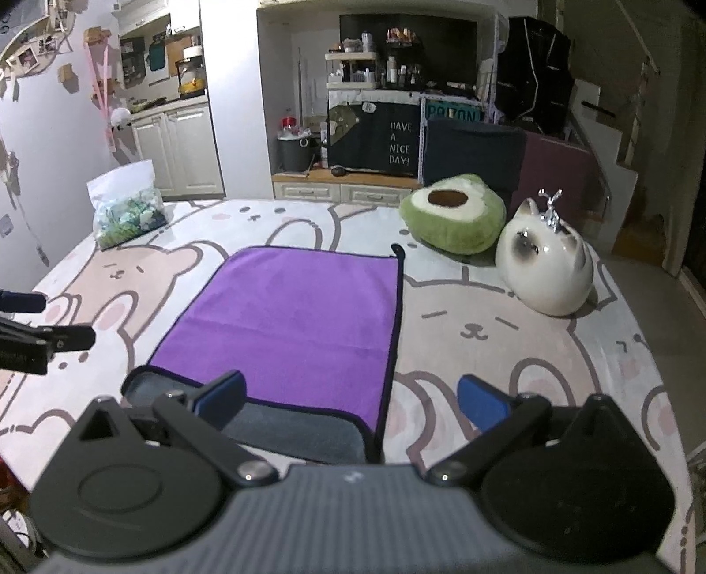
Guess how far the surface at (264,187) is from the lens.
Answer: 227.2 centimetres
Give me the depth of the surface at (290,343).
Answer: 38.2 centimetres
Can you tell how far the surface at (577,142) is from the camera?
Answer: 152.6 centimetres
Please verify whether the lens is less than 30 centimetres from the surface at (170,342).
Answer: Nope
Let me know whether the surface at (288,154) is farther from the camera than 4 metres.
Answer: Nope
